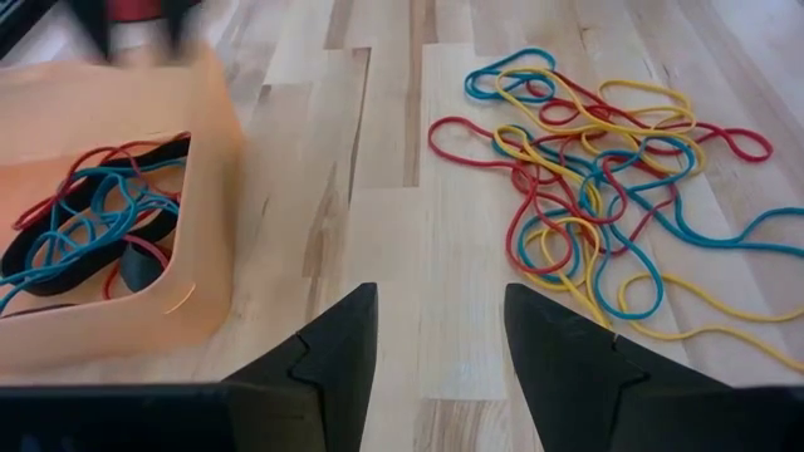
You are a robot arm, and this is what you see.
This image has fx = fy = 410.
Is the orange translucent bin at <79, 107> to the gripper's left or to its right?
Left

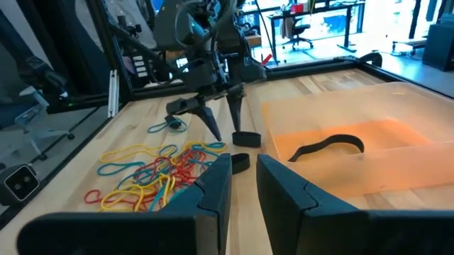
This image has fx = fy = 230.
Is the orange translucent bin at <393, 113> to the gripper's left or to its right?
Right

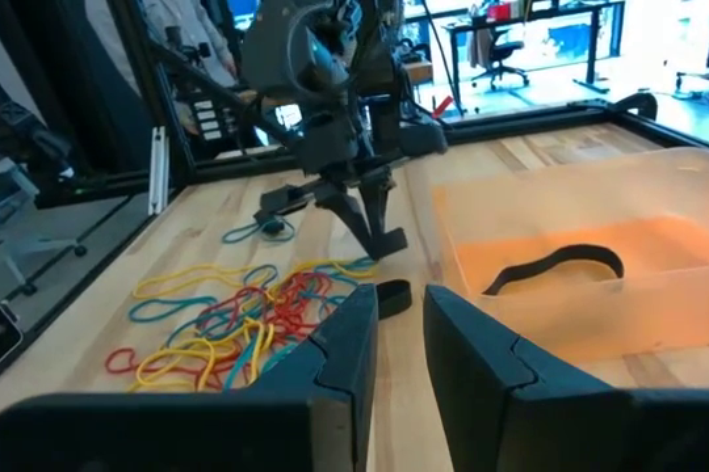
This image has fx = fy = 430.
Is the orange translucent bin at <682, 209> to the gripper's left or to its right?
Right

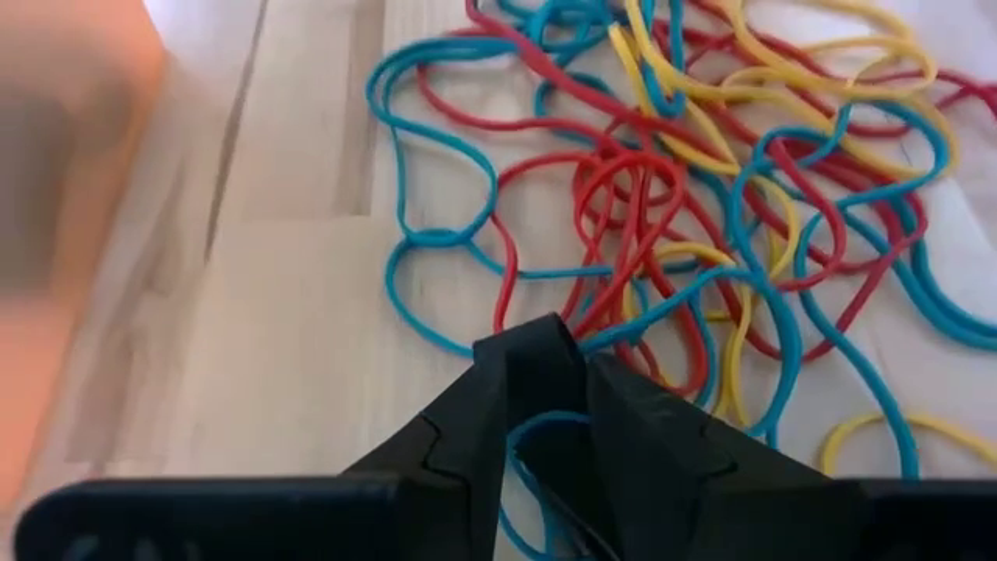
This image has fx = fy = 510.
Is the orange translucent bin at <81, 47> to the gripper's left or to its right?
Left

